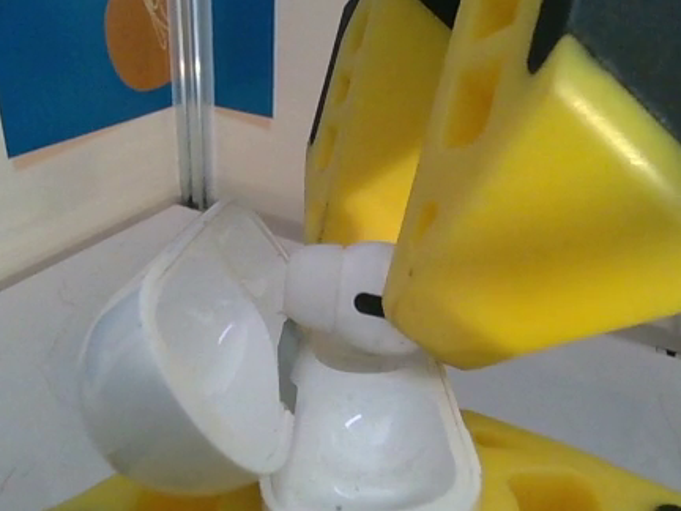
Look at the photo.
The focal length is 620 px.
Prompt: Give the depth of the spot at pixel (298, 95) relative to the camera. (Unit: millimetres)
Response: 790 millimetres or so.

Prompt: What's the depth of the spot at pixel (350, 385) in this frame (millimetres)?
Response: That's 69 millimetres.

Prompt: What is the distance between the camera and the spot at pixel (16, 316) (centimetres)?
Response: 62.5 centimetres from the camera.

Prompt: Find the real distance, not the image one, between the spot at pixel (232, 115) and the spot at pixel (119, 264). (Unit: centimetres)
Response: Just about 26.5 centimetres.

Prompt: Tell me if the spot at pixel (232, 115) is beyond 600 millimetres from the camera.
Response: Yep

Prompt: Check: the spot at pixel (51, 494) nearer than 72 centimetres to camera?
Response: Yep

